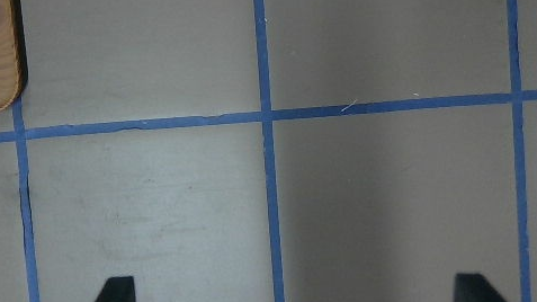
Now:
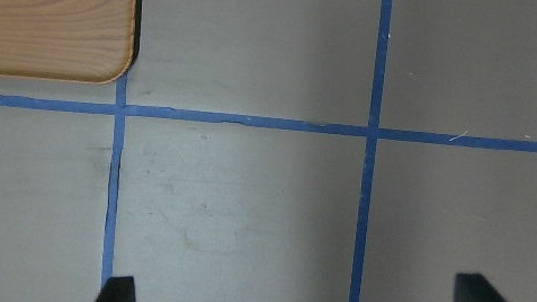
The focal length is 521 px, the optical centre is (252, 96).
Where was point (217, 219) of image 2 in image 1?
[132, 225]
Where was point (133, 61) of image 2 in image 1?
[23, 86]
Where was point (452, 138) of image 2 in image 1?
[343, 108]
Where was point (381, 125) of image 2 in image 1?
[273, 107]
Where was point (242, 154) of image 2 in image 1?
[145, 158]
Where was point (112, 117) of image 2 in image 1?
[13, 144]
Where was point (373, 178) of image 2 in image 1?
[275, 160]
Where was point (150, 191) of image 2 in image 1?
[62, 209]
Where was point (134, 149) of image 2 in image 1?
[40, 171]
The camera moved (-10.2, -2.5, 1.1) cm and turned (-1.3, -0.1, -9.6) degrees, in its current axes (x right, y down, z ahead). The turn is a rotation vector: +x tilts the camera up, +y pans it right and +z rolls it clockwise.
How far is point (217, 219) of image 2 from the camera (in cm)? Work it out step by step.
Match in image 1: (132, 225)
Lens distortion: small
Without the rotation = (132, 225) rotated by (1.3, 0.1, 9.6) degrees = (115, 191)
Disparity in x = 115 - 217 = -102 px
Pixels from centre = 115 - 252 = -137 px
Depth = (focal length · move right - pixels from centre · move ahead) / disparity = (521 · (-10.2) - (-137) · 1.1) / (-102) = (-5314.2 - (-150.7)) / (-102) = -5163.5 / (-102) = 50.6 cm
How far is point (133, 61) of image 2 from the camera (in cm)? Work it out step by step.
Match in image 1: (23, 86)
Lens distortion: small
Without the rotation = (23, 86) rotated by (1.3, 0.1, 9.6) degrees = (30, 36)
Disparity in x = 30 - 133 = -103 px
Pixels from centre = 30 - 252 = -222 px
Depth = (focal length · move right - pixels from centre · move ahead) / disparity = (521 · (-10.2) - (-222) · 1.1) / (-103) = (-5314.2 - (-244.2)) / (-103) = -5070 / (-103) = 49.2 cm
